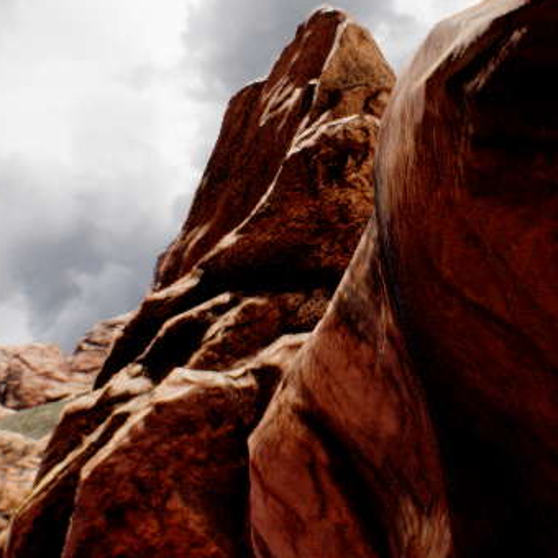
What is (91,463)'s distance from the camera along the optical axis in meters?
11.3

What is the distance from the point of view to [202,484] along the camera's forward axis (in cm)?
1115

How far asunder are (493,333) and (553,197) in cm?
104

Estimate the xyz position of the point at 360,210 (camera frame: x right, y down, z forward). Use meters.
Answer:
(2.53, -2.14, 15.75)

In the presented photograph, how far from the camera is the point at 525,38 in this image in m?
2.79

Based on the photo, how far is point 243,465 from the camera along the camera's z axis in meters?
11.6

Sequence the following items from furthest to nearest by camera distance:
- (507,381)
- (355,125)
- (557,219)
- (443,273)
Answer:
(355,125) > (443,273) > (507,381) > (557,219)

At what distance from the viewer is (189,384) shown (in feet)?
38.8

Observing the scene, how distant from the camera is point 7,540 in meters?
14.0

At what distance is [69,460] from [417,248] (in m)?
11.8

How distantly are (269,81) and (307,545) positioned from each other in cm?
2060

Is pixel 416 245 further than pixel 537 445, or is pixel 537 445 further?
pixel 416 245

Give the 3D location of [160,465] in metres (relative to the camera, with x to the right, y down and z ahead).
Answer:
(-2.13, 3.37, 11.02)

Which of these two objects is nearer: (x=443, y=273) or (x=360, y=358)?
(x=443, y=273)

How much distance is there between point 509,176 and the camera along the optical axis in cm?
291

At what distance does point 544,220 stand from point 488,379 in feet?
4.14

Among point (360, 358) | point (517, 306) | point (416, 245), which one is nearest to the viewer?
point (517, 306)

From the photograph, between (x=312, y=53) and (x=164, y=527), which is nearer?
(x=164, y=527)

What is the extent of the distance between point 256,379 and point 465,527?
328 inches

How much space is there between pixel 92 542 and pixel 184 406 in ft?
8.54

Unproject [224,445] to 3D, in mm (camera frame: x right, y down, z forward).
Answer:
(-1009, 3242, 11611)

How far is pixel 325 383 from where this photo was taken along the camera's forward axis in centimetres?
709

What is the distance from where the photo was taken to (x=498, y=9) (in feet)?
11.6
